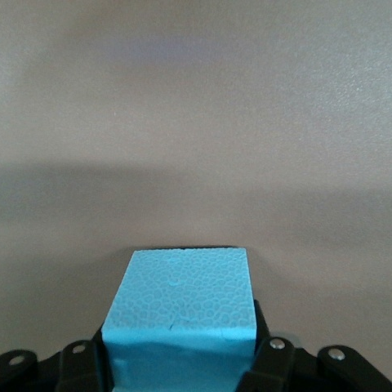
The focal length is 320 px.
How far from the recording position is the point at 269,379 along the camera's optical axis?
0.086m

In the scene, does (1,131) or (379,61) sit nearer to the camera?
(379,61)

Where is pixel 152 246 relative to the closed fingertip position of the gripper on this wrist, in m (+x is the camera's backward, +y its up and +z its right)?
(-0.017, 0.031, -0.021)

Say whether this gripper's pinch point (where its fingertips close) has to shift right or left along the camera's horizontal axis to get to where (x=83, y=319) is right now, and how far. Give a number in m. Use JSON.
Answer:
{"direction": "left", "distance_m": 0.065}

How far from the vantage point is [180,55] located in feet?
0.527

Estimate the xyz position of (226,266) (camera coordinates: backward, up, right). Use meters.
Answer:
(-0.151, -0.034, 0.015)

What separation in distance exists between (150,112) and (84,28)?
2.10 inches

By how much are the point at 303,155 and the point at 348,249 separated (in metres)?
0.058

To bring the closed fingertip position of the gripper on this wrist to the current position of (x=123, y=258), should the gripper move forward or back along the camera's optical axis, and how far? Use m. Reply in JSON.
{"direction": "forward", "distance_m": 0.020}

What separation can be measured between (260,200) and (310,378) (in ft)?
0.295

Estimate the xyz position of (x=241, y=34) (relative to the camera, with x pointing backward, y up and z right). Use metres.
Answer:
(-0.156, 0.080, 0.023)

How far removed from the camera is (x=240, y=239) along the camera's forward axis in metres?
0.175

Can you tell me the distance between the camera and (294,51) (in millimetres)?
155

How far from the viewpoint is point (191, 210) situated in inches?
6.87

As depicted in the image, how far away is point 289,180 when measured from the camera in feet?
0.545

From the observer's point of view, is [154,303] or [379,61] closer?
[154,303]

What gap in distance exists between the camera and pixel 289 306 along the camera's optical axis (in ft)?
0.586

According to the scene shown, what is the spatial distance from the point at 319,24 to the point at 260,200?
3.62 inches

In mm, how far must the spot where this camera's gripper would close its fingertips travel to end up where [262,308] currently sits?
46

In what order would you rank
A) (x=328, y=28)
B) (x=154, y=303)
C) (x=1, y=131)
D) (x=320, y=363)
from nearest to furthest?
(x=320, y=363), (x=154, y=303), (x=328, y=28), (x=1, y=131)

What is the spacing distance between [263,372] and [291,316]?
0.095 metres

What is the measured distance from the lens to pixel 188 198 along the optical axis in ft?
0.569

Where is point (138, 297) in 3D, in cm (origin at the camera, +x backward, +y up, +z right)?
(-13.2, -4.2, -2.4)

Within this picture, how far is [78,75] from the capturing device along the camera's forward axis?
6.60 inches

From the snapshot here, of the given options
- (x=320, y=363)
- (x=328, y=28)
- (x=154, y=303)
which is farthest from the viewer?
(x=328, y=28)

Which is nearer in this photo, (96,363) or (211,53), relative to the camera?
(96,363)

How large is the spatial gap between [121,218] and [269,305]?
0.322ft
